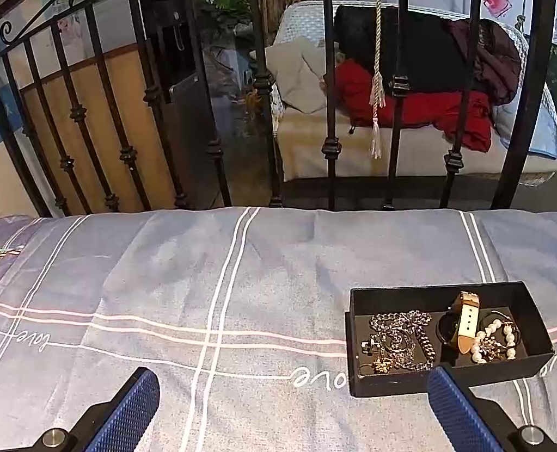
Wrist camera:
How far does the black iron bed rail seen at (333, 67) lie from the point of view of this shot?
496 mm
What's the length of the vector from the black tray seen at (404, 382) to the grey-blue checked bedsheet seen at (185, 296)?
244 mm
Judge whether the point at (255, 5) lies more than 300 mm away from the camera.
yes
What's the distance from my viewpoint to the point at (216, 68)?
1769 mm
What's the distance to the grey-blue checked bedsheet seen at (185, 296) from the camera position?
358 mm
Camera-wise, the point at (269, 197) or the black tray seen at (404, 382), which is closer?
the black tray seen at (404, 382)
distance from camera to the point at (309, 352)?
297 mm
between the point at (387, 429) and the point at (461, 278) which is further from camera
the point at (461, 278)
